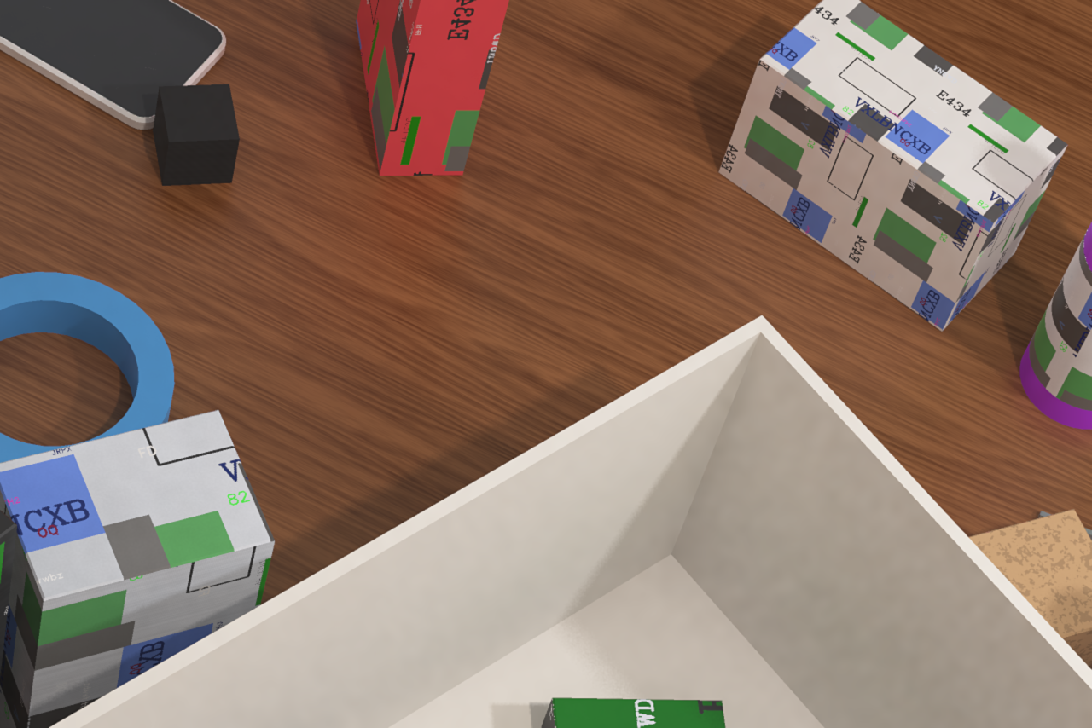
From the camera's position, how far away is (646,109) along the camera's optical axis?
5.366ft

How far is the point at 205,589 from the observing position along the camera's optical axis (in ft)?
4.204

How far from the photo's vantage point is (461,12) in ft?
4.898

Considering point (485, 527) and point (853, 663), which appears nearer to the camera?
point (485, 527)

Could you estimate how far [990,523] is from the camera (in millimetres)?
1532

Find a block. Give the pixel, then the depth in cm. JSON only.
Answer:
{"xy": [195, 135], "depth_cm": 153.4}

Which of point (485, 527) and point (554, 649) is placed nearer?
point (485, 527)

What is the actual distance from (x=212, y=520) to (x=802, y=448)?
24.7 cm

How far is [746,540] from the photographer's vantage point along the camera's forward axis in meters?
1.432

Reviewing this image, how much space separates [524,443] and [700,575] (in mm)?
101

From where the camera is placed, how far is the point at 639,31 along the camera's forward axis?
166.4cm

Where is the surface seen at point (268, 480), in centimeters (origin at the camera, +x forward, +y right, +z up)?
(147.4, -12.0, -5.0)

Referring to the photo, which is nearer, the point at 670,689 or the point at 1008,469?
the point at 670,689

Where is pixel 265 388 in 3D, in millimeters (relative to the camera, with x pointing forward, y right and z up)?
(1501, -123, -11)

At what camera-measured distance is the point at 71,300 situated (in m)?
1.480

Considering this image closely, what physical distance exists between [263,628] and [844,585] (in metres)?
0.268

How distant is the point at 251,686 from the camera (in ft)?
4.181

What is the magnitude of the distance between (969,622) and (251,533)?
0.928 feet
